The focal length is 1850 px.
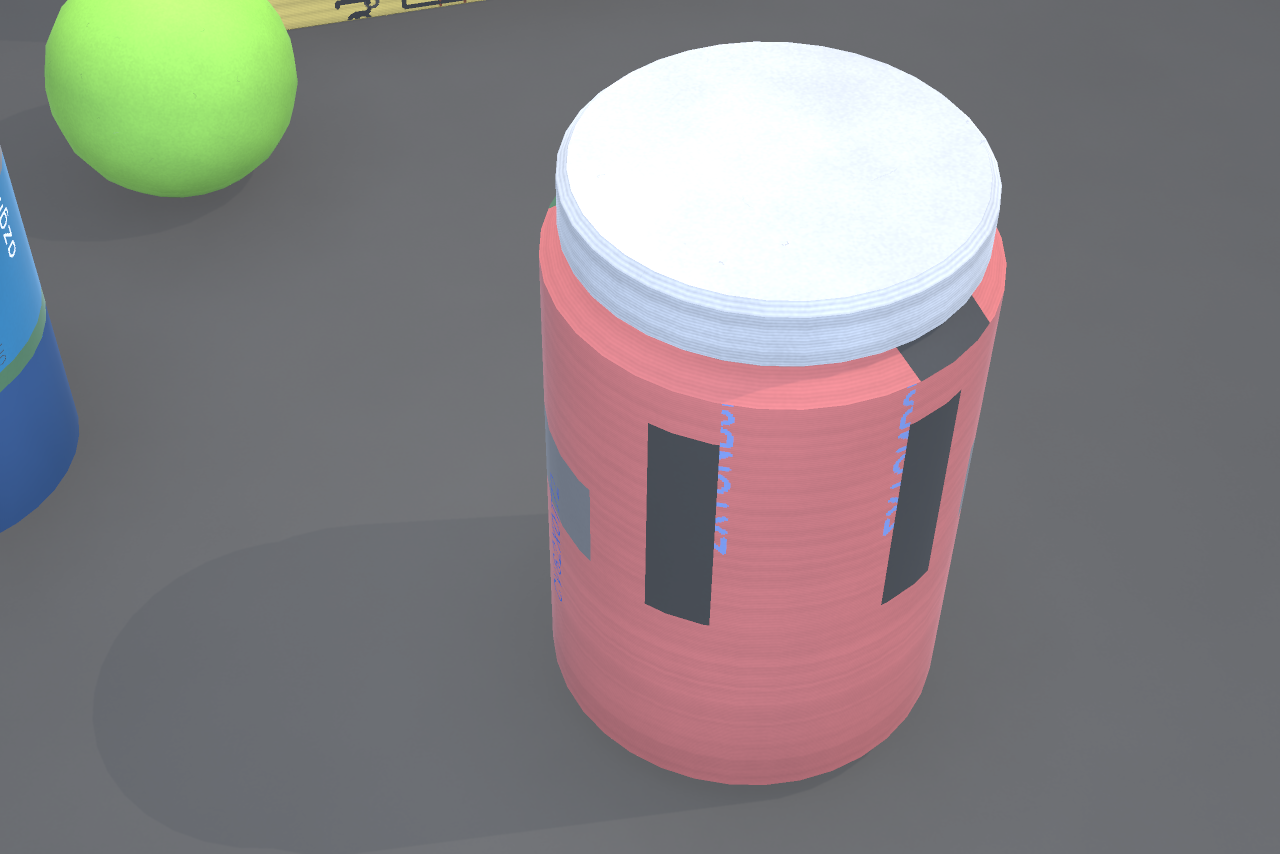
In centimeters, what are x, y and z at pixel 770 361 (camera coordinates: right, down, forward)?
(2.2, -1.1, 31.5)

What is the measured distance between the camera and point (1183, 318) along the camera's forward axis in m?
0.516

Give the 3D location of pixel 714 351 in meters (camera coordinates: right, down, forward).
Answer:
(0.013, -0.013, 0.316)

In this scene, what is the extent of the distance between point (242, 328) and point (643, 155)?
0.677 ft

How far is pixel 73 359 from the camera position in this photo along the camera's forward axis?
0.500 m

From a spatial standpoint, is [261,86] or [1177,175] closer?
[261,86]

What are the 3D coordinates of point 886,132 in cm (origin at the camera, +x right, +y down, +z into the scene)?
(4.5, -5.4, 34.2)

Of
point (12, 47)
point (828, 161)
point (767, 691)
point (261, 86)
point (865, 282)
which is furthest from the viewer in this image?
point (12, 47)

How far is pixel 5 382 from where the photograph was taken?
1.424 feet

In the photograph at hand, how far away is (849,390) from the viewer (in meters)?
0.320

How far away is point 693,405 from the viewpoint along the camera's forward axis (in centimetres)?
32.2

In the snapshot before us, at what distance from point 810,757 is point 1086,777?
0.064 m

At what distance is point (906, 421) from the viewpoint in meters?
0.330

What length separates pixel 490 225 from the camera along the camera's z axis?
0.542 m

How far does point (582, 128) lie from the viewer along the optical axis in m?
0.342

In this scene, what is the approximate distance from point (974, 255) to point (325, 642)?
191 millimetres

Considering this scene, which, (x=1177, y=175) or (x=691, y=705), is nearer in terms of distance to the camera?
(x=691, y=705)

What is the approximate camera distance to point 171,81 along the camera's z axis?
0.504m

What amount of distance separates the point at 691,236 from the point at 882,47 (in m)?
0.312

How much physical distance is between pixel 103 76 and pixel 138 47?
1.3cm

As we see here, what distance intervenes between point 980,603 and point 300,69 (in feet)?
0.955

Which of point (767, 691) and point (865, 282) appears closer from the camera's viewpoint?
point (865, 282)

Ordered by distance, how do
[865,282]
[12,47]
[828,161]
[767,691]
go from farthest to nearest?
[12,47], [767,691], [828,161], [865,282]
